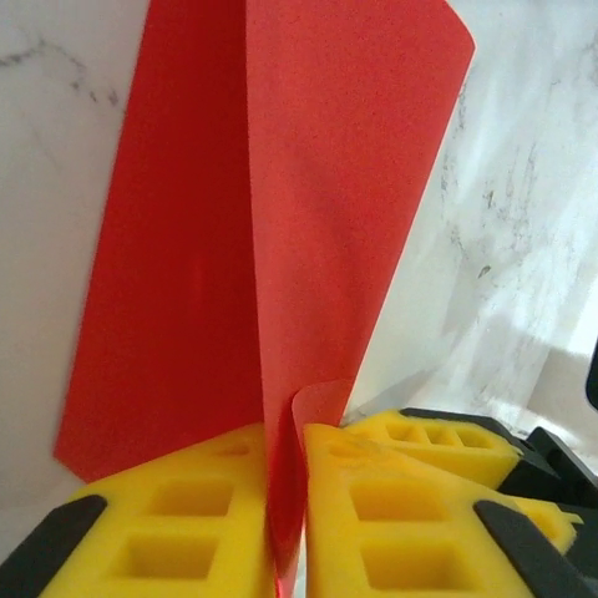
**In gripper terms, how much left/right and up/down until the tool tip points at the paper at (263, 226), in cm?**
0.5 cm to the left, then 4.1 cm up.

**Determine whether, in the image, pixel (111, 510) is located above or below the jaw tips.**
Below.

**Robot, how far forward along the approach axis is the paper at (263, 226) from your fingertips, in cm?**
Approximately 1.2 cm.

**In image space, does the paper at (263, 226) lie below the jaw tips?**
No.

